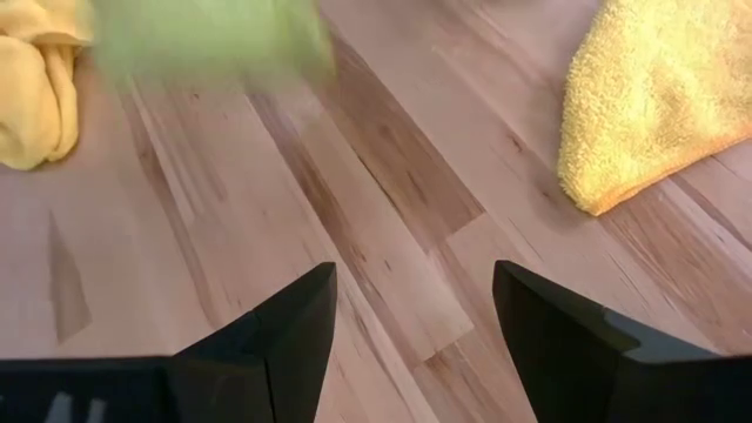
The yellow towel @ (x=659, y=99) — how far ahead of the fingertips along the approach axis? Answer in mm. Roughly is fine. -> 116 mm
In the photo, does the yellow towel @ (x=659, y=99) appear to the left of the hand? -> no
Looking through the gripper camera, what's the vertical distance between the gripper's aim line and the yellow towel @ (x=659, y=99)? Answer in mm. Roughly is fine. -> up by 42 mm
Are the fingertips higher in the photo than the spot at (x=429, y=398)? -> yes
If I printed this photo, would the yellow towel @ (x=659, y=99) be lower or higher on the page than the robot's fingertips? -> higher
